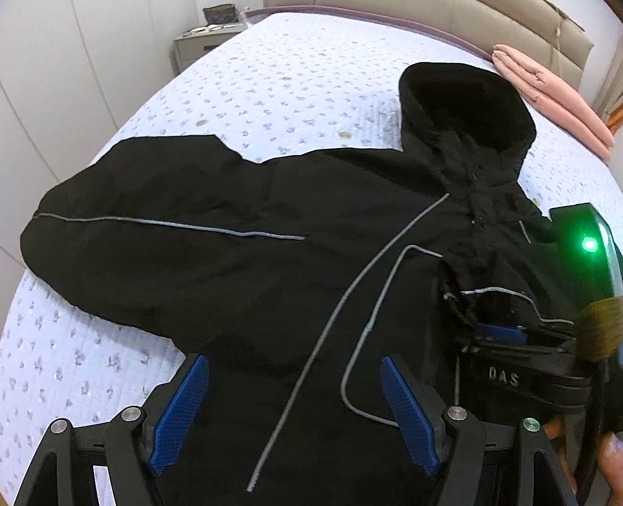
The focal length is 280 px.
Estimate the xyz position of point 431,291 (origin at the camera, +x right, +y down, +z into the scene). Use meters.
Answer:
(0.102, 0.030, 0.218)

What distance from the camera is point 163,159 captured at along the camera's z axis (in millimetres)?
246

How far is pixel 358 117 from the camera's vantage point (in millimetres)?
390

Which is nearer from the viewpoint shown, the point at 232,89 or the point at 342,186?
the point at 342,186

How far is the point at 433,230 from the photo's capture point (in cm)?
25.0

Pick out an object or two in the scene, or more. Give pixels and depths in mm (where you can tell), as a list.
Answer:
- black hooded jacket (284, 263): 212 mm
- pink pillows (559, 97)
- dotted bedspread (257, 79): 449 mm

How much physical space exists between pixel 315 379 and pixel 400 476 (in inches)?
3.82

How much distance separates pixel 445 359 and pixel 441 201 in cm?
16.2

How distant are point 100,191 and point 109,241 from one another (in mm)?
77

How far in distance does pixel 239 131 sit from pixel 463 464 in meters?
0.401

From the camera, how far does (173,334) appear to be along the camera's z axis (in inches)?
7.08

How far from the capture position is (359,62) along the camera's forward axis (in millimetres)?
546

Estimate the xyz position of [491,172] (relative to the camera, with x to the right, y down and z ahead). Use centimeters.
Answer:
(23.6, -11.1, 29.8)

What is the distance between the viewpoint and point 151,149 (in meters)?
0.252

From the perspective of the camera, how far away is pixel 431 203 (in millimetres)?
265

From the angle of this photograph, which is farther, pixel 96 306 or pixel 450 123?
pixel 450 123

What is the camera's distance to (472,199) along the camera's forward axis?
0.897 ft

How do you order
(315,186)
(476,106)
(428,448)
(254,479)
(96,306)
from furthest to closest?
1. (476,106)
2. (315,186)
3. (96,306)
4. (254,479)
5. (428,448)
